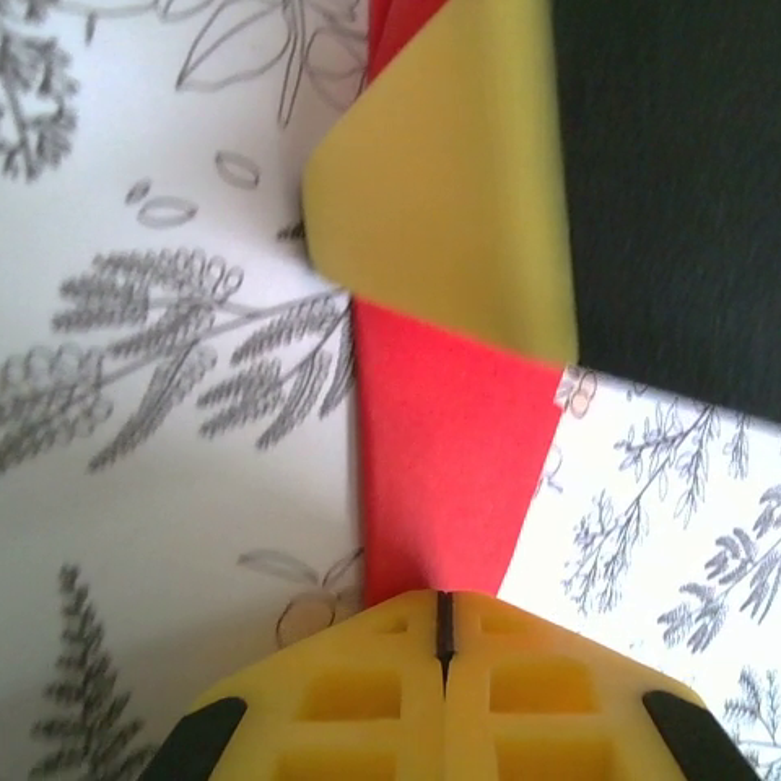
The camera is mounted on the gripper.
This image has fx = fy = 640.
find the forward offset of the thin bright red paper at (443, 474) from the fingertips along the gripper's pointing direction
0.013 m ahead.
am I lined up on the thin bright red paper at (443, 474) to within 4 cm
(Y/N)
Y
